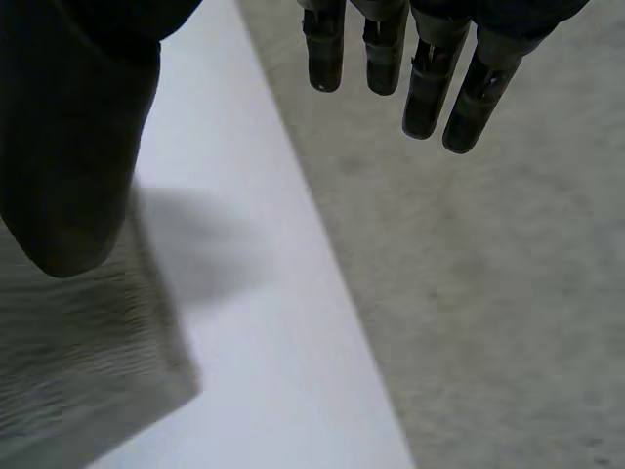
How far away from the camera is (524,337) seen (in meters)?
0.452

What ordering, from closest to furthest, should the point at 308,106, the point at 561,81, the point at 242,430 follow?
the point at 242,430 < the point at 561,81 < the point at 308,106

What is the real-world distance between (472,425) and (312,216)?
1.097ft

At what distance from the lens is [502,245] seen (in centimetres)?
46.0

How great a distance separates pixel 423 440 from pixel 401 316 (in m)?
0.165

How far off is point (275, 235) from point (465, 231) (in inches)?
9.20

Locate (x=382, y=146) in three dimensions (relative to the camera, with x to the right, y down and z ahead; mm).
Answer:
(97, -113, 511)

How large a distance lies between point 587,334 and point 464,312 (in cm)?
13.0

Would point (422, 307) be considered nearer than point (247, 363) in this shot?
No

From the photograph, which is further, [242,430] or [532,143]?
[532,143]

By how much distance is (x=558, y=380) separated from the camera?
439 millimetres

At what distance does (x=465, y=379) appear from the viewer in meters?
0.479

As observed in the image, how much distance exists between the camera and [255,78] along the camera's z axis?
20.92 inches

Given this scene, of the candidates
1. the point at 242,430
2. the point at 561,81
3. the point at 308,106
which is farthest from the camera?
the point at 308,106

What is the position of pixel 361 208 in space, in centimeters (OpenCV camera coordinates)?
(7.1, -3.1, 52.4)

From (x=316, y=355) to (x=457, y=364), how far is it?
0.623 ft

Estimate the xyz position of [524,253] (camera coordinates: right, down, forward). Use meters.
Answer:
(0.254, 0.026, 0.450)

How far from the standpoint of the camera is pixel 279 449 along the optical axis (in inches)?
13.30

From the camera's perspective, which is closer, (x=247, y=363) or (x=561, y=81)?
(x=247, y=363)

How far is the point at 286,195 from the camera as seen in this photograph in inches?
19.29

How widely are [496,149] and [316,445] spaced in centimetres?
38.6

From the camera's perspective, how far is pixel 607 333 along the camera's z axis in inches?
16.51

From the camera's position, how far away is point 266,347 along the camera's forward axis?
0.371 metres
